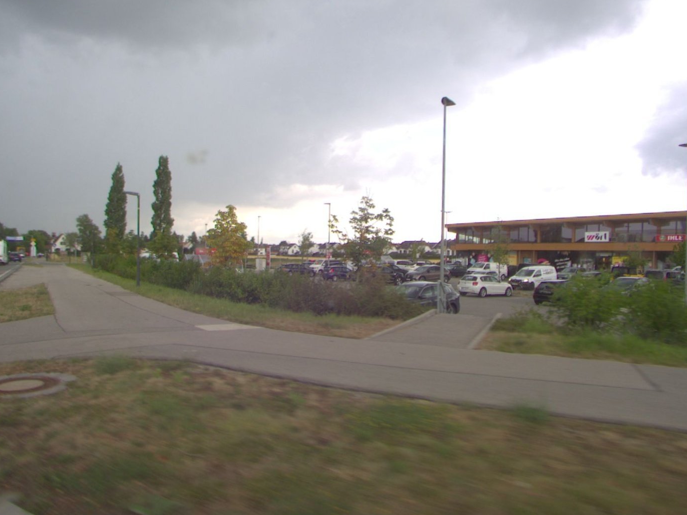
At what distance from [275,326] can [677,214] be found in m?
67.5

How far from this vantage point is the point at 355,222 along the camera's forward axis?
53.2 feet

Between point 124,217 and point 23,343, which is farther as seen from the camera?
point 124,217

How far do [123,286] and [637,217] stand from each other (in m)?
65.7

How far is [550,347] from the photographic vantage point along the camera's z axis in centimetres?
813

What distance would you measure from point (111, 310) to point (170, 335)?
4460 mm

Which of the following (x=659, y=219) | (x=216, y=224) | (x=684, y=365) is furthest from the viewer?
(x=659, y=219)

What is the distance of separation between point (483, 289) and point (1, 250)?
4863 centimetres

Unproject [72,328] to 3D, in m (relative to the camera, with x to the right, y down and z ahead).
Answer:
(-5.09, 1.28, 8.91)

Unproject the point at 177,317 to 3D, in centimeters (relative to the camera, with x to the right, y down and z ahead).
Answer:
(-385, 133, 1115)

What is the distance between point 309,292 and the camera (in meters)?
14.5

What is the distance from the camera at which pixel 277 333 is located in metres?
9.18

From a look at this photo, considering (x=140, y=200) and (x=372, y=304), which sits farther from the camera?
(x=140, y=200)

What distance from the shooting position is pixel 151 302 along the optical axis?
14.5 m

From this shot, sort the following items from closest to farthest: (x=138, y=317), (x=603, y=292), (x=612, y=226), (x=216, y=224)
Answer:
(x=138, y=317), (x=603, y=292), (x=216, y=224), (x=612, y=226)

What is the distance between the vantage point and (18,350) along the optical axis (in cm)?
693

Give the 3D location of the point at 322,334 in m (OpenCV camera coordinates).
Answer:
(-0.41, 1.40, 9.26)

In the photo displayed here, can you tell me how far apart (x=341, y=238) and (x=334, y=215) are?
946mm

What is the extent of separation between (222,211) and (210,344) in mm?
21343

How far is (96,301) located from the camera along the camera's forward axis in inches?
567

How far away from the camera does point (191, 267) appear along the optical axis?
2860 cm

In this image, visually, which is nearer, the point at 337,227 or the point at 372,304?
the point at 372,304

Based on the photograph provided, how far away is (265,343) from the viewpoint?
792 cm
